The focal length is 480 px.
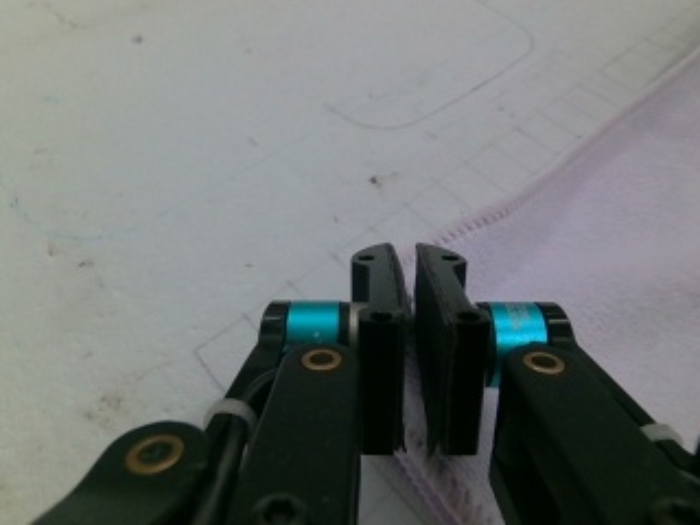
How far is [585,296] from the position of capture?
171 millimetres

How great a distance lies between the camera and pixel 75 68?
23.3 centimetres

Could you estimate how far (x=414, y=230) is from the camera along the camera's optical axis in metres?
0.188

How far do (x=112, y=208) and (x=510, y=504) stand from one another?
0.172m

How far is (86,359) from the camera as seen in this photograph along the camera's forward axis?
0.149 meters

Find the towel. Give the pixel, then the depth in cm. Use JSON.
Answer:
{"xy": [661, 219], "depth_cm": 19.8}

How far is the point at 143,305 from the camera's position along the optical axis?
16.1 centimetres

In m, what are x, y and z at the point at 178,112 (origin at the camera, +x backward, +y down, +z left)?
(-0.219, -0.069, 0.079)

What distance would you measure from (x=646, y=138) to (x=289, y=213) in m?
0.180

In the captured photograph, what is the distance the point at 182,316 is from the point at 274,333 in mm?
84

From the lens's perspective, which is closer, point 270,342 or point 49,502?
point 270,342

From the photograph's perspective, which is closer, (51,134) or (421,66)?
(51,134)

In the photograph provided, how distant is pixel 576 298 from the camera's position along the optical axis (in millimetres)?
171

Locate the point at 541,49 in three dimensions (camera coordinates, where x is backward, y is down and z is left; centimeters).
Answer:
(-27.2, -12.4, -11.1)

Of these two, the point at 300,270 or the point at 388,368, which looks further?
the point at 300,270

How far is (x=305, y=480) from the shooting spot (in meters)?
0.050

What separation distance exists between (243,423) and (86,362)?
0.107m

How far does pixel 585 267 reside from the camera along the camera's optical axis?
0.180m

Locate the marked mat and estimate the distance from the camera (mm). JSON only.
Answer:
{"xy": [114, 165], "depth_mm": 197}
